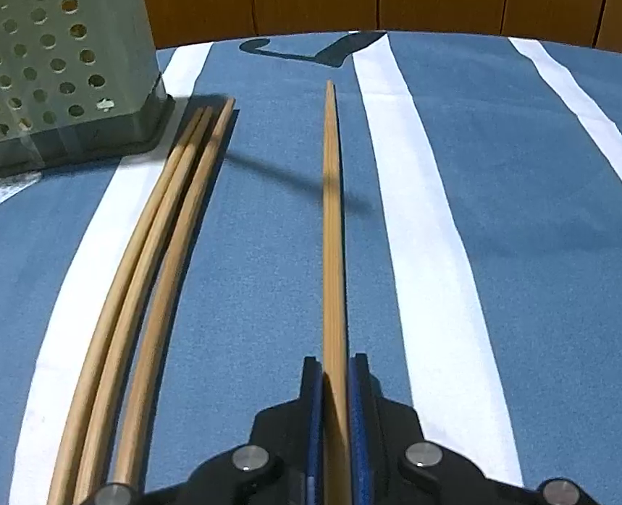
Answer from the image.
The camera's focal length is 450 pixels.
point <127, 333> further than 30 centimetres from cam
No

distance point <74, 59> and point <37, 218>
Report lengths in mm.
It's about 80 millimetres.

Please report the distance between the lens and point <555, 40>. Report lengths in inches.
That's 48.8 inches.

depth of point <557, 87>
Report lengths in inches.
It's roughly 9.9 inches from the lens.

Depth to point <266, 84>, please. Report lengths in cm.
Around 25.8 centimetres.

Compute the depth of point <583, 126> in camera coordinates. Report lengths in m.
Estimated at 0.218 metres.

